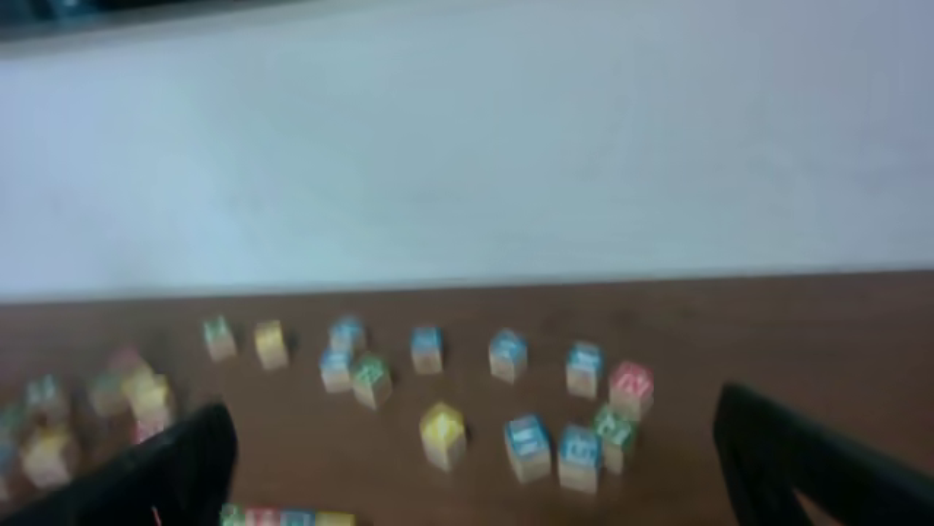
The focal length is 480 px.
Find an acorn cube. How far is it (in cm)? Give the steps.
Position in the image: (507, 345)
Opposite edges: (489, 356), (526, 356)
Size in pixels = 526 - 489 = 37 px
Real size: about 3.8 cm
Distance = focal length * real size / size in pixels = 480 * 3.8 / 37 = 49.3 cm
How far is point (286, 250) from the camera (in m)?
0.68
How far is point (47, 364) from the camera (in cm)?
62.2
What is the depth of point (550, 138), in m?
0.56
